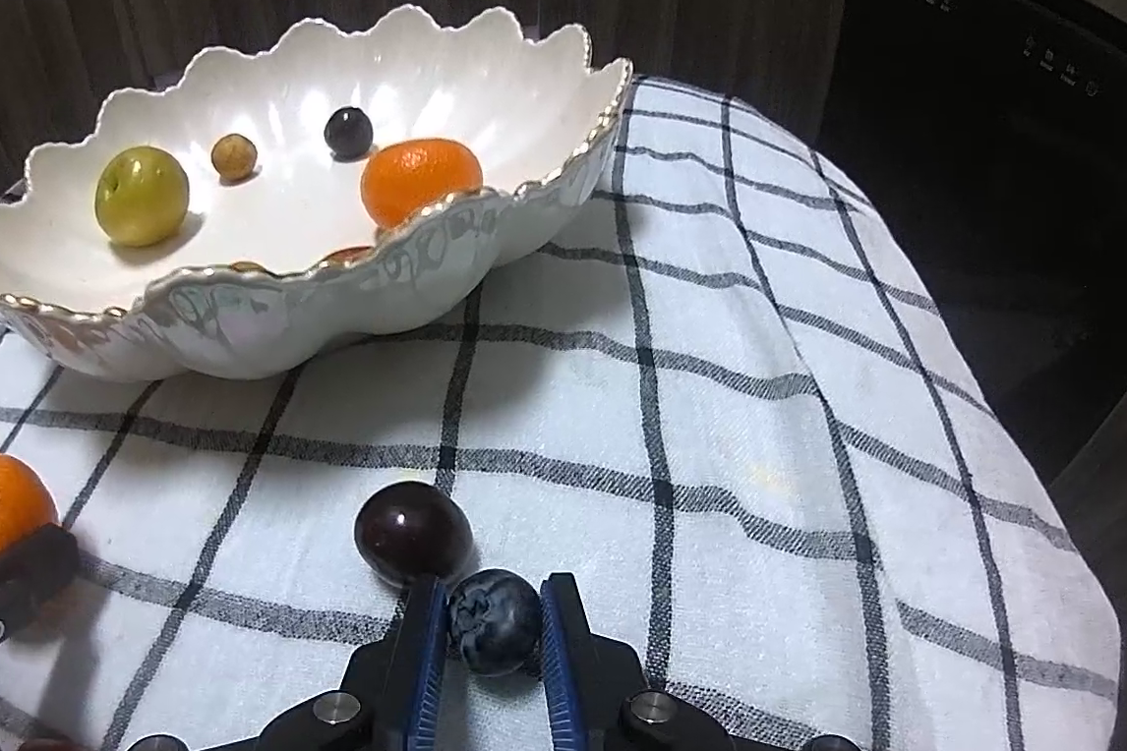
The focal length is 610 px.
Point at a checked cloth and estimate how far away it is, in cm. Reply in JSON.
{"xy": [715, 405], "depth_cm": 17.4}
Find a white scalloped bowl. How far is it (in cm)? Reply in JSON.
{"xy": [245, 290], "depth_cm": 12.7}
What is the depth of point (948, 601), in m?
0.122
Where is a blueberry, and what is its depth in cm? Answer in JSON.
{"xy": [496, 613], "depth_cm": 12.2}
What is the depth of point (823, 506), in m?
0.141
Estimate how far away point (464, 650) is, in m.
0.123
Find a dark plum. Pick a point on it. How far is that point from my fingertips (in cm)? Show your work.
Where the fingertips would meet: at (496, 596), depth ≈ 12.9 cm
Dark plum: at (409, 530), depth ≈ 13.4 cm
Ahead = object depth - fingertip depth = 13.4 - 12.9 = 0.5 cm
Right of the fingertips ≈ -1.9 cm
Down from the fingertips ≈ -1.4 cm
Straight-line distance = sqrt(ahead^2 + right^2 + down^2) = sqrt(0.5^2 + (-1.9)^2 + (-1.4)^2) = 2.4 cm
